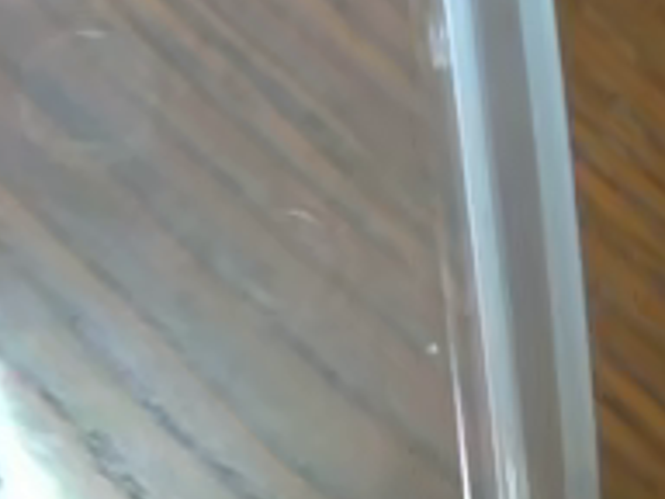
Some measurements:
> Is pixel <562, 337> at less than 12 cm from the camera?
no
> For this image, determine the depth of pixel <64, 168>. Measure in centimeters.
19.3 cm
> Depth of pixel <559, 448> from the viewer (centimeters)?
17.8 cm
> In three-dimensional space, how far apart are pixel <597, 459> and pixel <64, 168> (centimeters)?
9.7 cm
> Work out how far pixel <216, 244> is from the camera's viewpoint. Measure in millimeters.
189 mm
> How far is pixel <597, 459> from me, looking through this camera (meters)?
0.178 m
